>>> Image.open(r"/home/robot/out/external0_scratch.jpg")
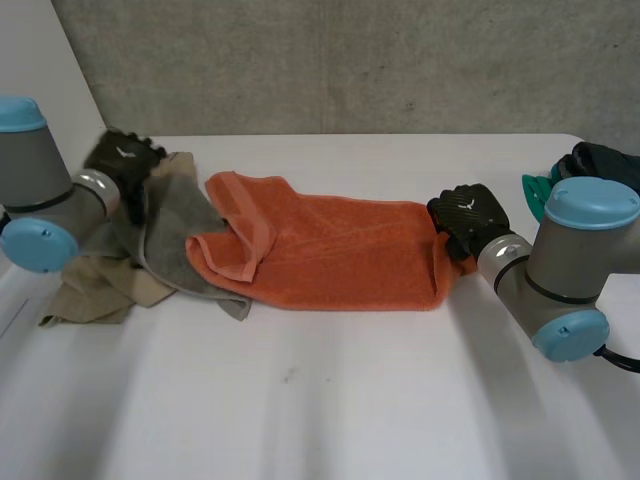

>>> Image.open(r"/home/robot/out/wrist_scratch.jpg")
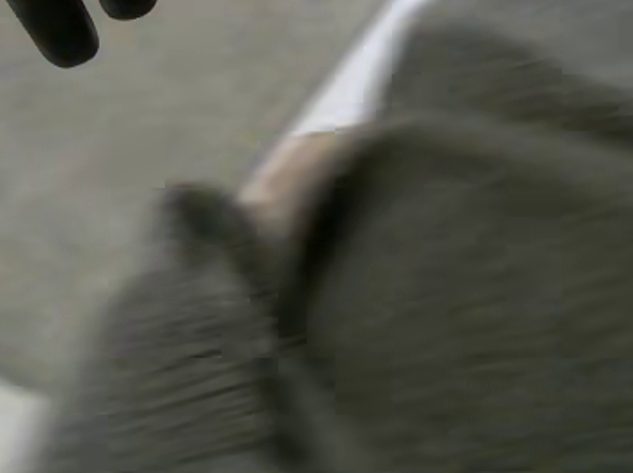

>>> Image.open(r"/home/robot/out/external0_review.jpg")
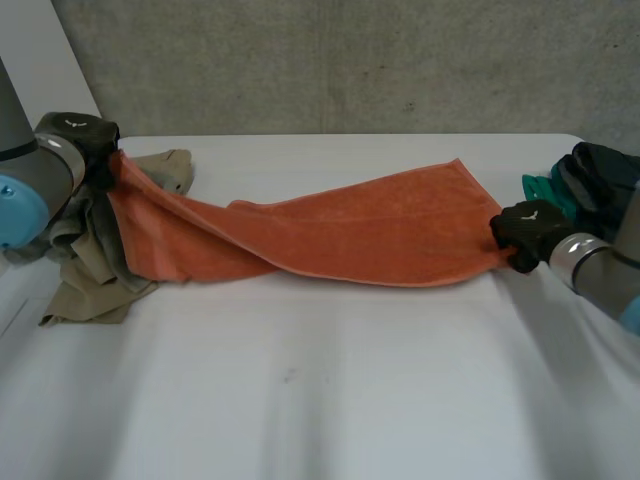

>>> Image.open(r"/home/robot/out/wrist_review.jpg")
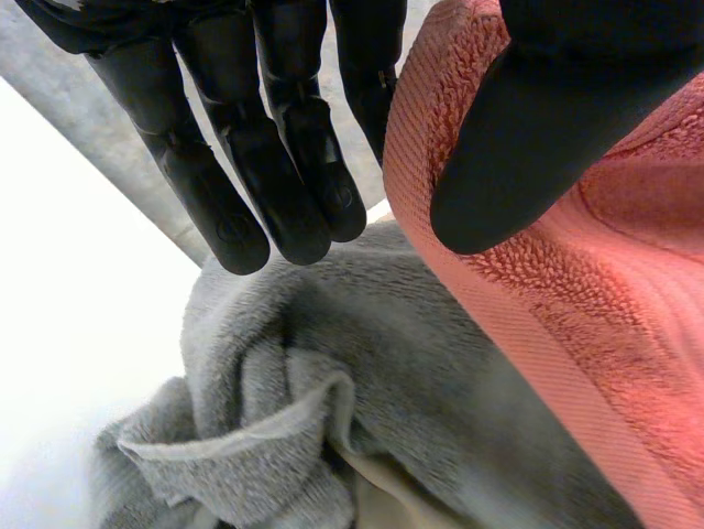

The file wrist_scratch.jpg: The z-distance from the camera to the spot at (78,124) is 50.0 centimetres.
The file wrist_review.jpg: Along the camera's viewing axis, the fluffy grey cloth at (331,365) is 19.8 centimetres out.
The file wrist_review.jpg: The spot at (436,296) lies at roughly 19.6 centimetres from the camera.
